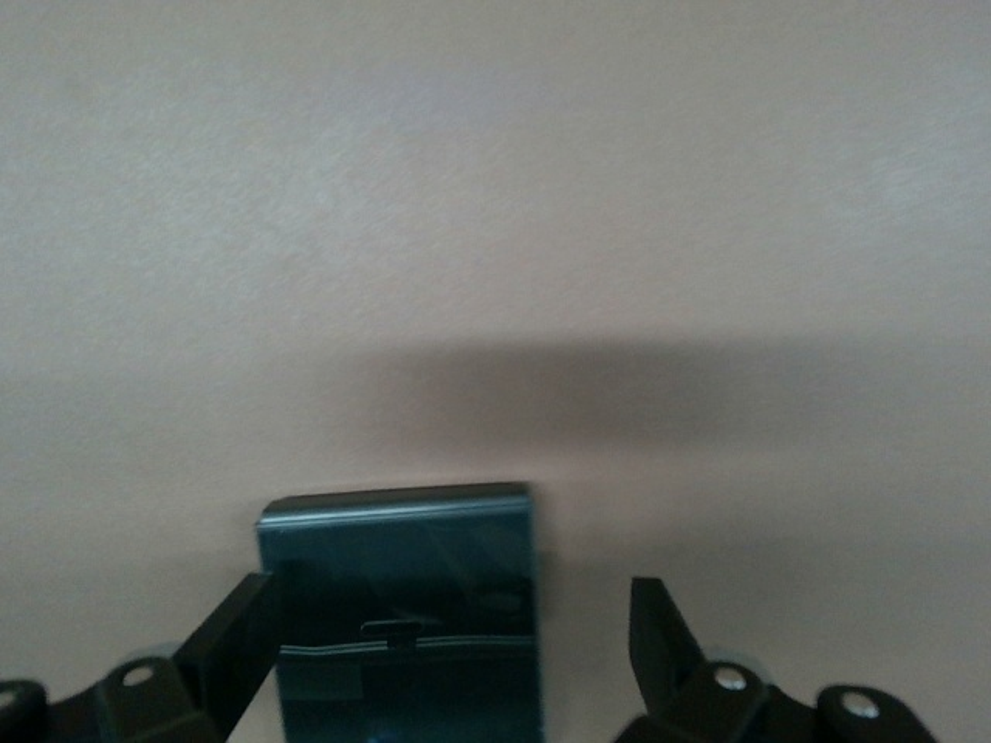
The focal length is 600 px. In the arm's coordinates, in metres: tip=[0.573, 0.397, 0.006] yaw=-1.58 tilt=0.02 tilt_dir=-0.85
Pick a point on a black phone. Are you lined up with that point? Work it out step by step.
Black phone: at (408, 604)
Where the gripper would land: (459, 591)
Error right in the picture ≈ -0.013 m
Error up in the picture ≈ 0.000 m
Picture right, in the arm's axes = (cos(yaw), sin(yaw)) = (cos(-1.58), sin(-1.58)) = (-0.009, -1.000)
Picture up, in the arm's axes = (-sin(yaw), cos(yaw)) = (1.000, -0.009)
Move = error right × picture right + error up × picture up = -0.013 × (-0.009, -1.000) + 0.000 × (1.000, -0.009) = (0.000, 0.013) m
Goal = tip + move = (0.573, 0.397) + (0.000, 0.013) = (0.573, 0.410) m
Distance to move = √(0.000² + 0.013²) = 0.013 m
Lined up (within 0.02 m)? 0.013 < 0.02, so yes
